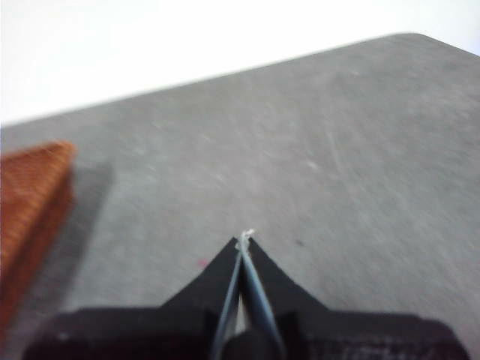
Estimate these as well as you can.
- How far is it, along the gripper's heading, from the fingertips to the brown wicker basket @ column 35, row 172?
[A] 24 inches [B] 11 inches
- B
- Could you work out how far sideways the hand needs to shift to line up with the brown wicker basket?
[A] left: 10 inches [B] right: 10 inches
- A
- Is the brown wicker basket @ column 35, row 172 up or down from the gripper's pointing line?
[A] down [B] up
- A
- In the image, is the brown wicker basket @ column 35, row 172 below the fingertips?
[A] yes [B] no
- B
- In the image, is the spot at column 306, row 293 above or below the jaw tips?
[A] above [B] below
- B
